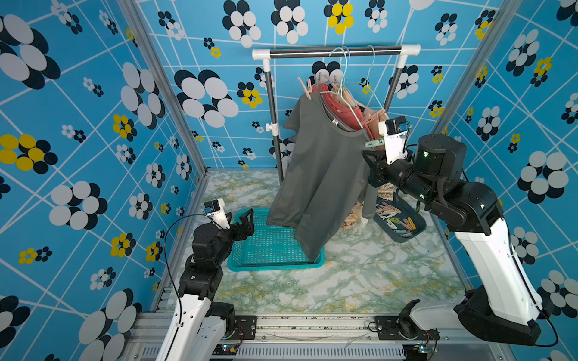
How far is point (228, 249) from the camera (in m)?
0.611
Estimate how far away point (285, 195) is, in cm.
91.3
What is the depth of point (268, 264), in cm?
89.9
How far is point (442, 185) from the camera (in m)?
0.365
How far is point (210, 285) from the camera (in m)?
0.516
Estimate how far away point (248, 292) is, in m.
0.830
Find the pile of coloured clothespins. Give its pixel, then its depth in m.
(404, 227), 0.999 m
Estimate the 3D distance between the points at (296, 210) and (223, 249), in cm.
40.8
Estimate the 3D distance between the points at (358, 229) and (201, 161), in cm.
89.0
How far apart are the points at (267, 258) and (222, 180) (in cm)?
52.0
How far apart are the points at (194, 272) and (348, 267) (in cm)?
59.0
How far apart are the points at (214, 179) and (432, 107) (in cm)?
110.6
